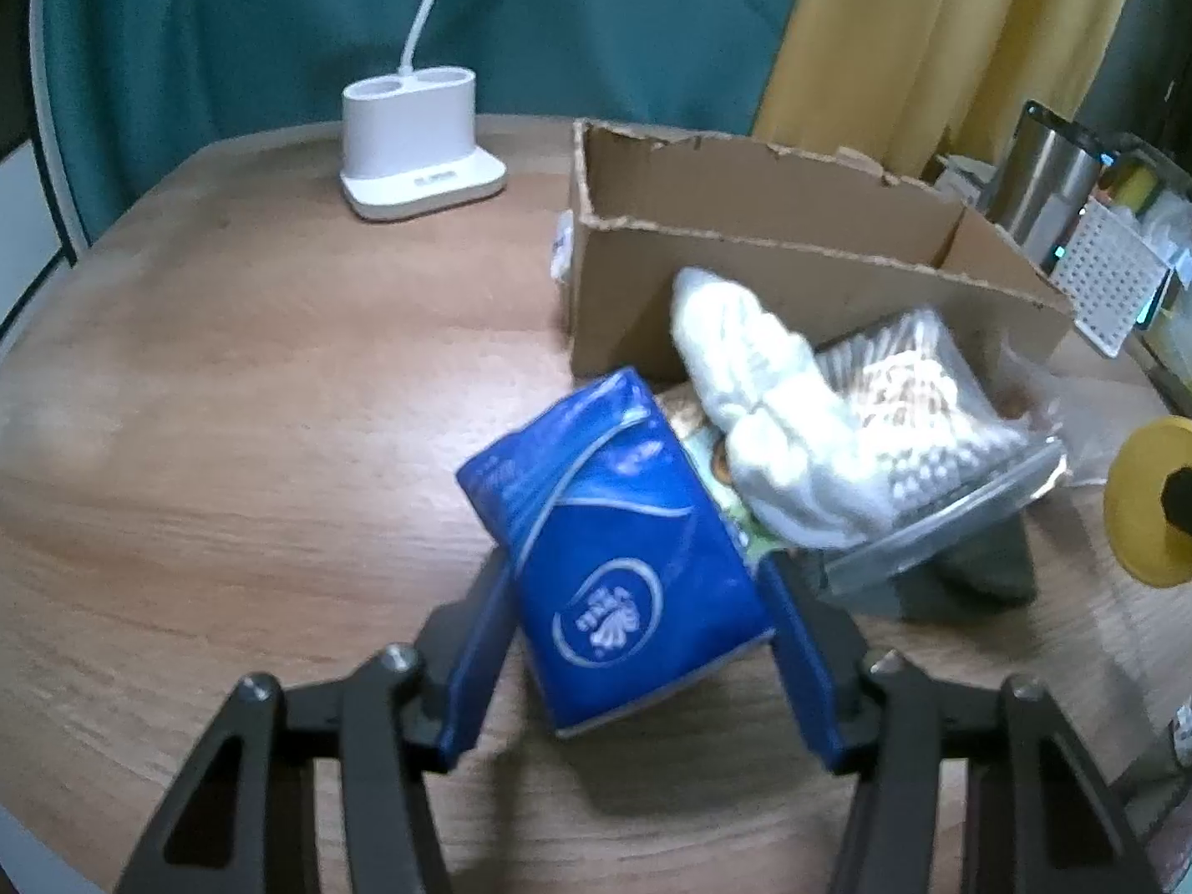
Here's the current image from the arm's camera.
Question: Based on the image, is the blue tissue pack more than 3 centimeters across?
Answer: Yes.

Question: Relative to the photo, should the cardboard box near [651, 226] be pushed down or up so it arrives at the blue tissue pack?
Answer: Down.

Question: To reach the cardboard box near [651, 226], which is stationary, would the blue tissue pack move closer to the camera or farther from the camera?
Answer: Farther.

